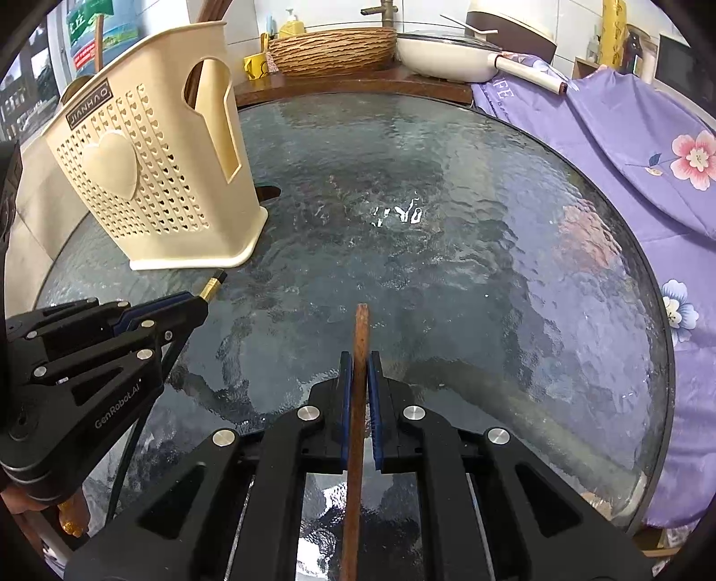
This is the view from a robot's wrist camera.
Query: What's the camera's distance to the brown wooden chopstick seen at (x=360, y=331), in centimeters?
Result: 13.3cm, roughly.
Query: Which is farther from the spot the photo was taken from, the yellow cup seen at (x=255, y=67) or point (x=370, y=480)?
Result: The yellow cup seen at (x=255, y=67) is further away.
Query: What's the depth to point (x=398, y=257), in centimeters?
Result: 17.7cm, roughly.
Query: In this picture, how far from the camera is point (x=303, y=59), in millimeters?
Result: The camera is 525mm from point (x=303, y=59).
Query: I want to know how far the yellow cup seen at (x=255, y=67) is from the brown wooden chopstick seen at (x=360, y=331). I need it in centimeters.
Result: Around 110.2cm.
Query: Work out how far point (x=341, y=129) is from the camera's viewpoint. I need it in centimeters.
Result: That's 31.6cm.
